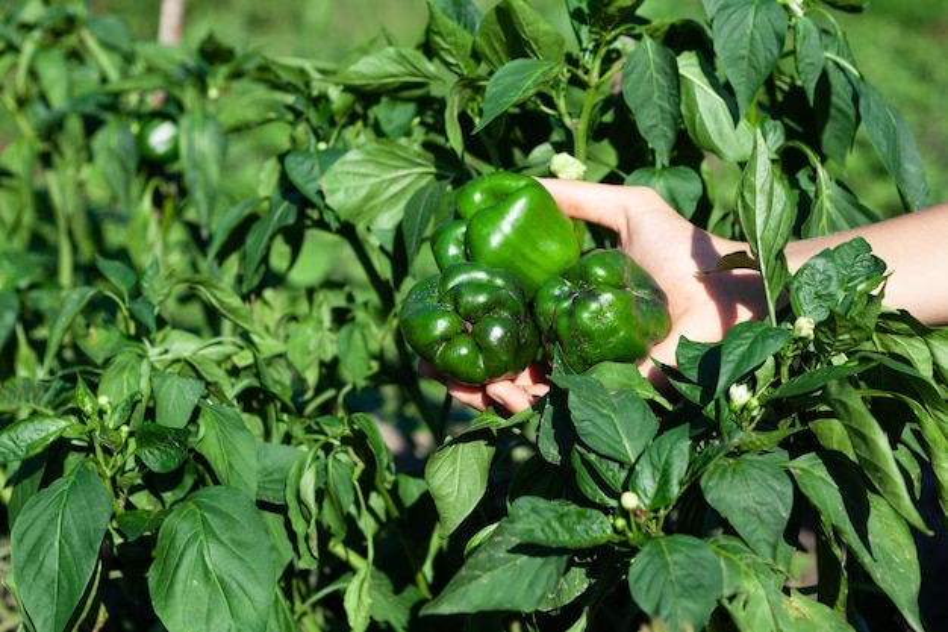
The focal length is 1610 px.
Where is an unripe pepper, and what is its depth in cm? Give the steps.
Pixel: (508, 229)
Endpoints: (439, 226), (579, 246)
Size in the image = sqrt((579 - 439)^2 + (246 - 226)^2) = 141 px
Physical size ≈ 7.7 cm
Depth = focal length * physical size / size in the image = 1610 * 7.7 / 141 = 87.9 cm
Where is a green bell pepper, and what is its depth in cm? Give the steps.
Pixel: (470, 323)
Endpoints: (405, 299), (539, 349)
Size in the image = sqrt((539 - 405)^2 + (349 - 299)^2) = 143 px
Physical size ≈ 7.6 cm
Depth = focal length * physical size / size in the image = 1610 * 7.6 / 143 = 85.6 cm
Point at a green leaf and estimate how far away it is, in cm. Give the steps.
Pixel: (767, 219)
Endpoints: (757, 129), (776, 323)
Size in the image = sqrt((776 - 757)^2 + (323 - 129)^2) = 195 px
Physical size ≈ 8.6 cm
Depth = focal length * physical size / size in the image = 1610 * 8.6 / 195 = 71.0 cm
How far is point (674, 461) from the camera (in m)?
0.683
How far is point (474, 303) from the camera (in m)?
0.847
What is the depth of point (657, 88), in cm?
82.2
